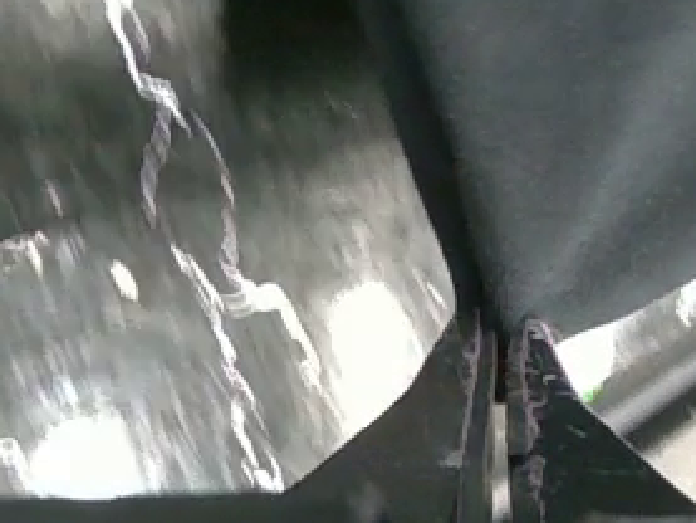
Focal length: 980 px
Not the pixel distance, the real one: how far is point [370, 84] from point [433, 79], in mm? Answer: Straight line: 13mm.
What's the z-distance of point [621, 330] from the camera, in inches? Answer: The depth is 10.2in.
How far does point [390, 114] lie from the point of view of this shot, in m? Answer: Depth: 0.177m.
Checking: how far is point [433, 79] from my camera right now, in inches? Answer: Roughly 6.6in.
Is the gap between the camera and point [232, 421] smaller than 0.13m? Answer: no
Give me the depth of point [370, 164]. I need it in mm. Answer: The camera is 182mm from point [370, 164].
